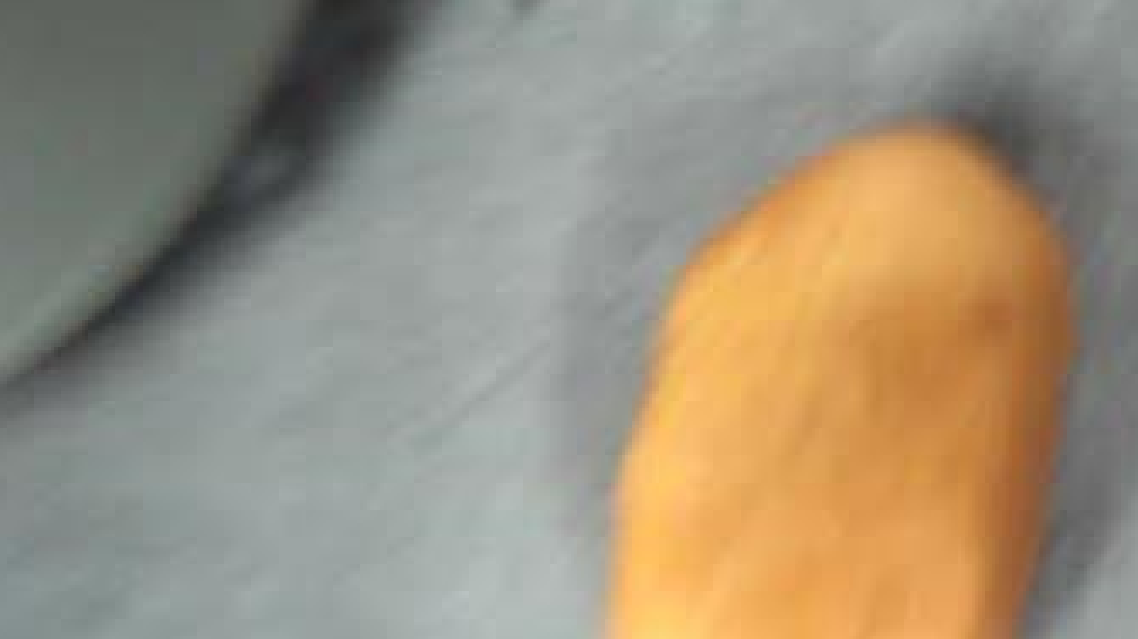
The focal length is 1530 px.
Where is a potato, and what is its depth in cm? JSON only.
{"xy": [847, 477], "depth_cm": 19.1}
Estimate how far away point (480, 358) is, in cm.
26.0
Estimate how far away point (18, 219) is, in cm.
21.6
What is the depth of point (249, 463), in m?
0.271
